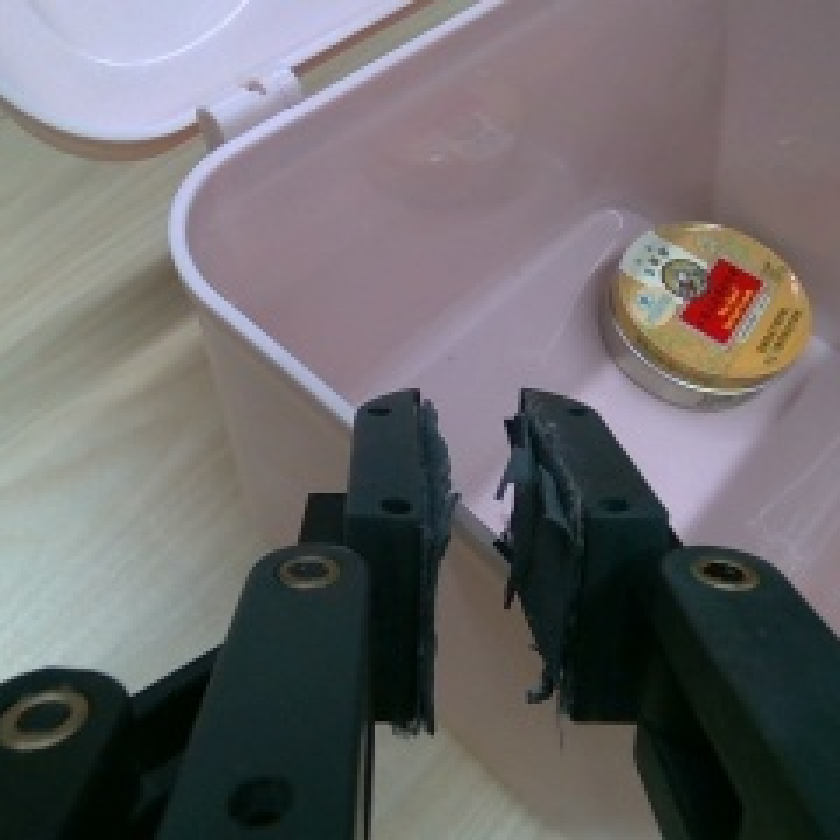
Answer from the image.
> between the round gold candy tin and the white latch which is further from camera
The round gold candy tin.
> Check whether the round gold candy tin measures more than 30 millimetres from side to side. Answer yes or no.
Yes.
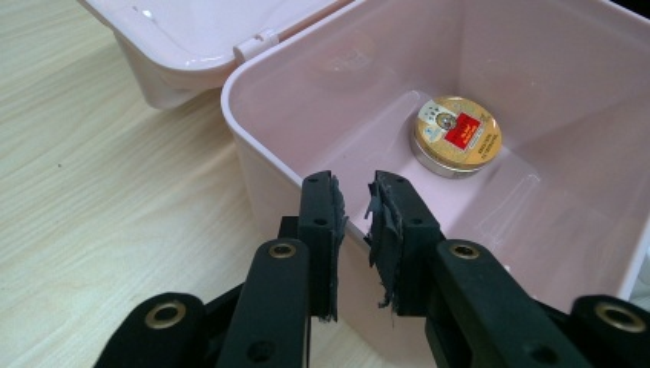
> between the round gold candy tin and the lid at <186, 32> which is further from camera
The round gold candy tin.
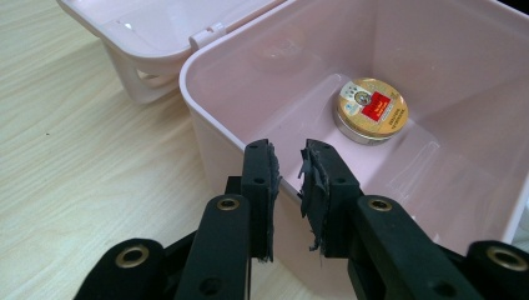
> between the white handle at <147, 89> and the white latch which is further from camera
The white handle.
